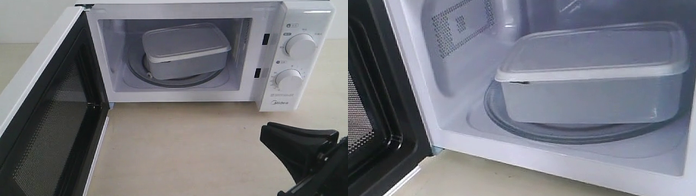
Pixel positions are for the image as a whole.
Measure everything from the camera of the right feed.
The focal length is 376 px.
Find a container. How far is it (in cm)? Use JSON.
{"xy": [592, 70], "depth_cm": 35.5}
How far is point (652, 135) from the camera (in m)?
0.375
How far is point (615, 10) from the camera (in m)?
0.570
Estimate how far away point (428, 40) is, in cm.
44.1
